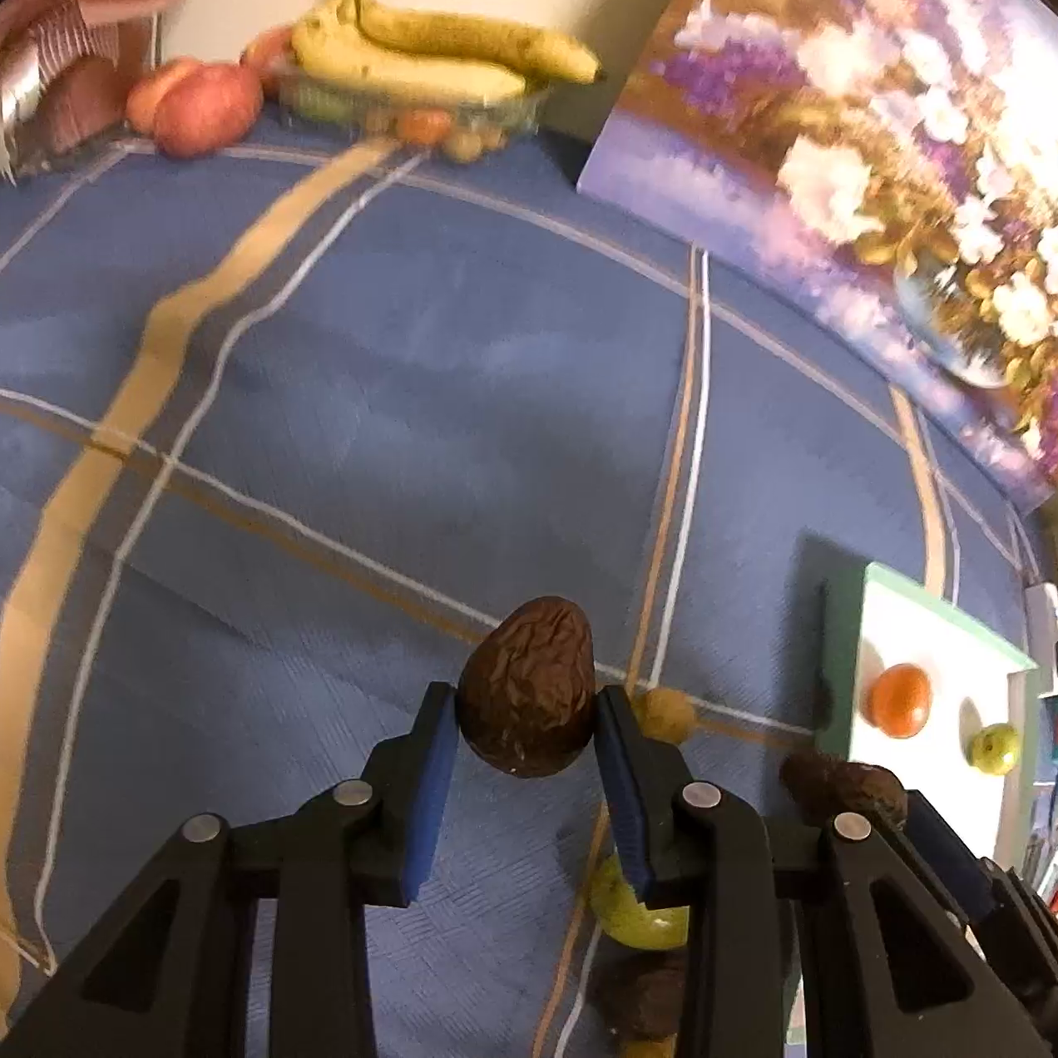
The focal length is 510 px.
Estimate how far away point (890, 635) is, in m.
0.228
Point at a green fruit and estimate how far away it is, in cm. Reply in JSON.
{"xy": [643, 928], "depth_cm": 12.4}
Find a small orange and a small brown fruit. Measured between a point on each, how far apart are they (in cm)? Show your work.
Small orange: at (902, 691), depth ≈ 18.7 cm
Small brown fruit: at (527, 684), depth ≈ 10.5 cm
Difference across the image ≈ 18.4 cm
Depth difference = 18.7 − 10.5 = 8.2 cm
Total distance = √(difference across the image² + depth difference²) = √(18.4² + 8.2²) = 20.1 cm
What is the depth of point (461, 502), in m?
0.182
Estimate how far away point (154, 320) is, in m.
0.164
